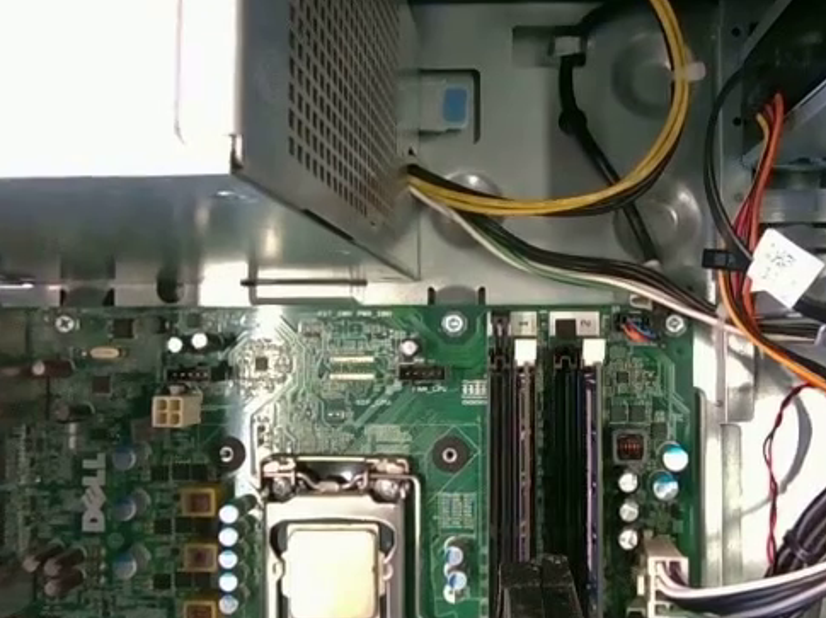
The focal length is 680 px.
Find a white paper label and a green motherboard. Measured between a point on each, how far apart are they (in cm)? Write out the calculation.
White paper label: pixel (782, 271), depth ~ 14.3 cm
Green motherboard: pixel (237, 496), depth ~ 22.3 cm
Difference across the image ~ 16.1 cm
Depth difference = 22.3 - 14.3 = 8.0 cm
Total distance = sqrt(difference across the image**2 + depth difference**2) = sqrt(16.1**2 + 8.0**2) = 18.0 cm
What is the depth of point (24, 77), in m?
0.085
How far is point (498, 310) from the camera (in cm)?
22.3
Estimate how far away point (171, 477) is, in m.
0.225
